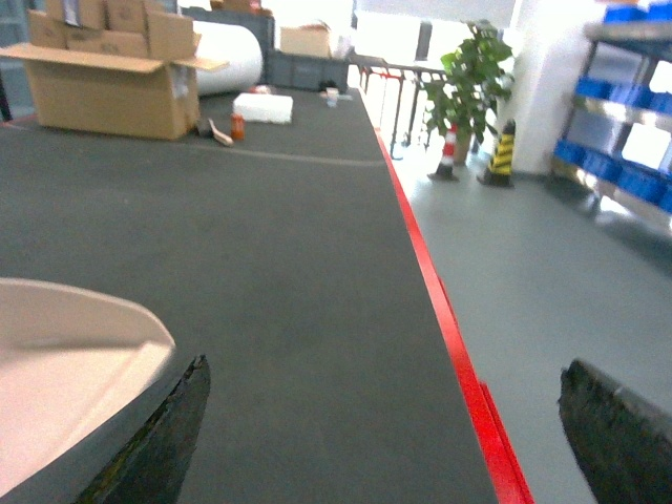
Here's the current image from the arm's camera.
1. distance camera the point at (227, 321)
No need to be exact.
~617 millimetres
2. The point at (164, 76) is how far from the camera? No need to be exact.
~1330 millimetres
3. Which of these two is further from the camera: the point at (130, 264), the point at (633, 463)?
the point at (130, 264)
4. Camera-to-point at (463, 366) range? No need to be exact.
~584 millimetres
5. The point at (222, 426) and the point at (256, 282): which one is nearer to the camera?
the point at (222, 426)
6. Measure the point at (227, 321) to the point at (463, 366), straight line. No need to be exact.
~344 millimetres
